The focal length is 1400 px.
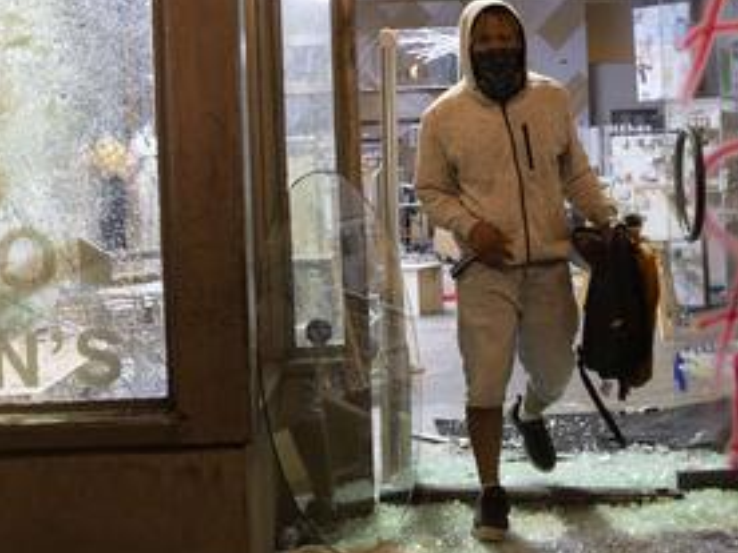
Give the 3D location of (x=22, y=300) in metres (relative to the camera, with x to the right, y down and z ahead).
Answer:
(-1.05, 0.07, 4.33)

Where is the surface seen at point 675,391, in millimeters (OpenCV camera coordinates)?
(1783, 670, 8055)

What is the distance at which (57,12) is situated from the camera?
4.29 metres

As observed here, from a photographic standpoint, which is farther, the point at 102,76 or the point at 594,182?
the point at 594,182

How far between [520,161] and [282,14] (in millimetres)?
1063

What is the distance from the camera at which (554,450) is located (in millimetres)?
5971

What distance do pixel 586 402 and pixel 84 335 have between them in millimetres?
4195

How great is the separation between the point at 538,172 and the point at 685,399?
308 cm

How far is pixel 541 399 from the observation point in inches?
210

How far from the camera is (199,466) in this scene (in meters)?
4.05

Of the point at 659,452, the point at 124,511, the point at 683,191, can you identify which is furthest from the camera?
the point at 683,191

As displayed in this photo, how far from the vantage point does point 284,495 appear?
4.98m

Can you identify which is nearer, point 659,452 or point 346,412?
point 346,412

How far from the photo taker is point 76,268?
432 cm

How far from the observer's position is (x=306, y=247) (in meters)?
5.20

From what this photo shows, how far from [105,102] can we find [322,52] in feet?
5.47

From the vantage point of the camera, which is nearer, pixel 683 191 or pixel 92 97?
pixel 92 97

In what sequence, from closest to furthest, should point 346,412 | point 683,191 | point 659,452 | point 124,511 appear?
point 124,511 → point 346,412 → point 659,452 → point 683,191

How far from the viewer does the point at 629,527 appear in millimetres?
5076

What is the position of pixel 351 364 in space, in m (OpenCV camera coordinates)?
(-0.06, 0.33, 5.25)

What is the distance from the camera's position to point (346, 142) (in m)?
5.77

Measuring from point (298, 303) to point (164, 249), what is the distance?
1.14 meters

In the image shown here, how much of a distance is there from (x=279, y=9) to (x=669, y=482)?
2441 millimetres
